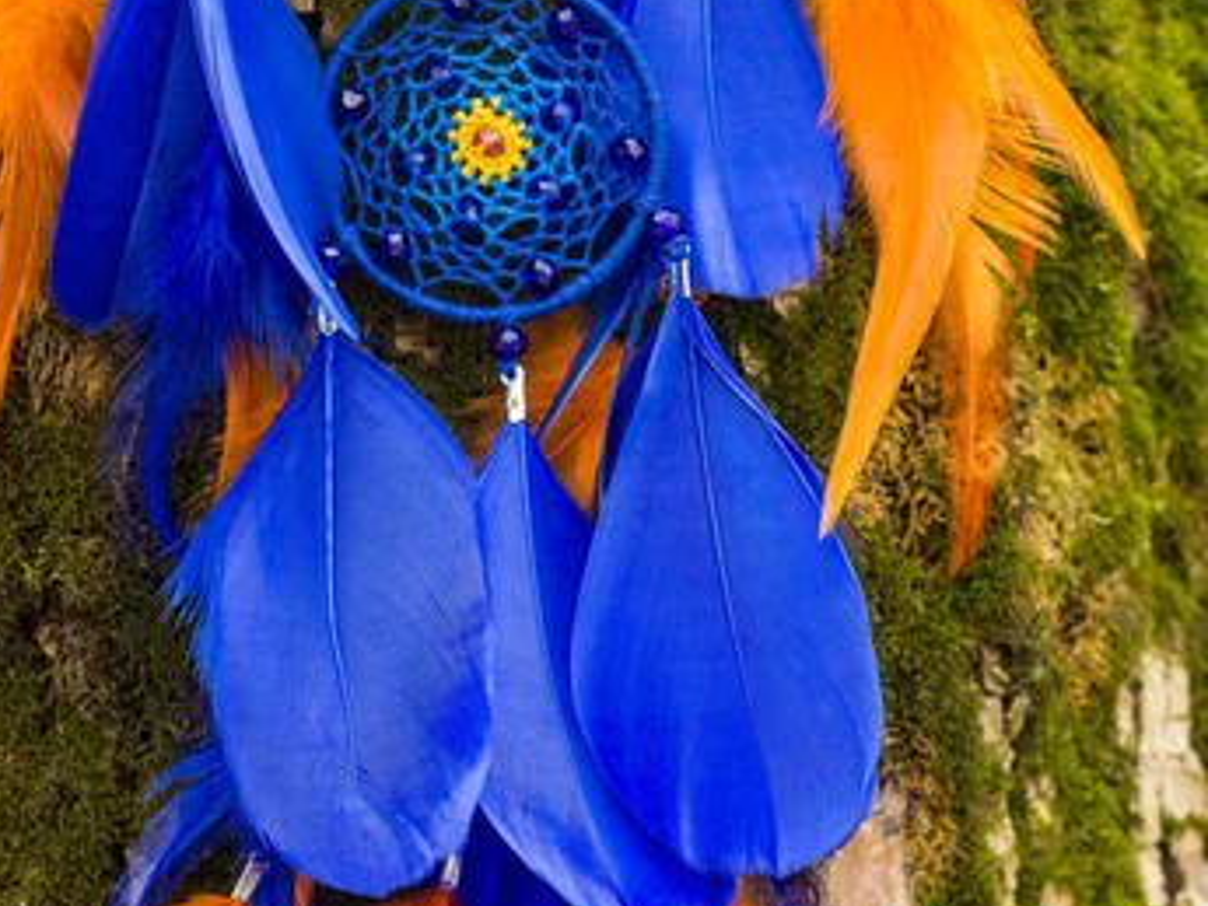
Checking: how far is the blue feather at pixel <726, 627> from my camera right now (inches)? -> 21.5
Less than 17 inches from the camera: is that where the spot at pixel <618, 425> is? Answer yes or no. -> no
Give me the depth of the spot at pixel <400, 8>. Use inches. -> 22.1
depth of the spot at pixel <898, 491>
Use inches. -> 23.6
